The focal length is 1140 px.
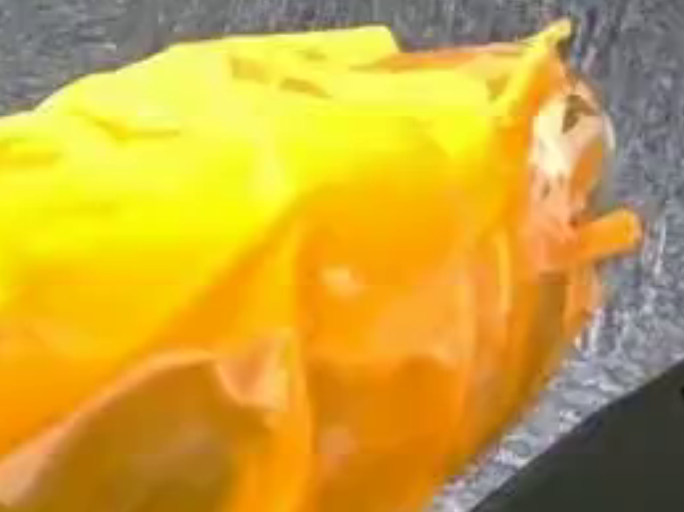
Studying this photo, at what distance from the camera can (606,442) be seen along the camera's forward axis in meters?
0.184

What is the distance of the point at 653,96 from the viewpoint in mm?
638

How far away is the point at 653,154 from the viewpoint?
0.634 meters

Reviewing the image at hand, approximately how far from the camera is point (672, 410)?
19.4 centimetres

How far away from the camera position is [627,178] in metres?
0.641

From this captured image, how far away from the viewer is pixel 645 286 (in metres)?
0.627
